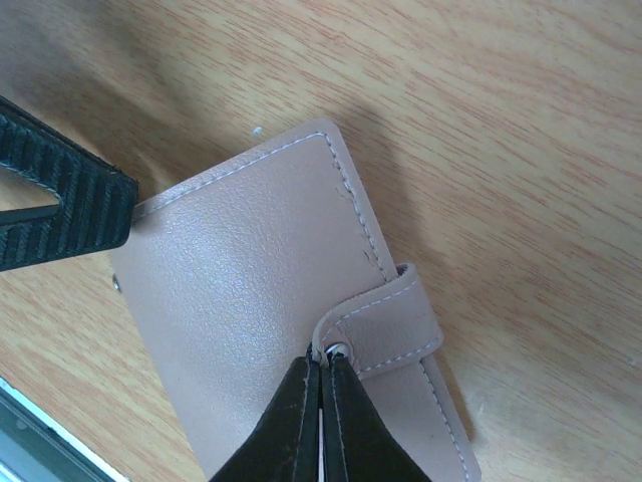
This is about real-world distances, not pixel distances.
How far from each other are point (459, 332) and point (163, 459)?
0.387 feet

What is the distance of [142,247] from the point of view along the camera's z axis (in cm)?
10.2

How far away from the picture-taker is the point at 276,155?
0.300 feet

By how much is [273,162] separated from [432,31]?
0.05m

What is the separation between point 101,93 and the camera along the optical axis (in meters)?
0.13

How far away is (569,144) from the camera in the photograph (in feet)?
0.31

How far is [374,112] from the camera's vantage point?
104 mm

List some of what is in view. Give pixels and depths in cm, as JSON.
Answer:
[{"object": "card holder", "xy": [241, 261], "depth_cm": 9.6}]

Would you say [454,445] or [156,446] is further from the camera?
[156,446]

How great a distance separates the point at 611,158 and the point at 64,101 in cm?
16.1

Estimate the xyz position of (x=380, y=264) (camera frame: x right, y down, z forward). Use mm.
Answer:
(15, 6, 93)

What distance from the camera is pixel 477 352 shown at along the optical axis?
4.22 inches

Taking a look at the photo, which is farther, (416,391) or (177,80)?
(177,80)

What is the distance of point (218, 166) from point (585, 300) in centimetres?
9.7

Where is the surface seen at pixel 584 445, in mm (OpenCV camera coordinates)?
(71, 55, 104)

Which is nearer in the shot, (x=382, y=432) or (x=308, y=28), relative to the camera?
(x=382, y=432)

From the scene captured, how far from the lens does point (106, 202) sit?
0.09 meters

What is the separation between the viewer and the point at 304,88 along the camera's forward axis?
0.11m
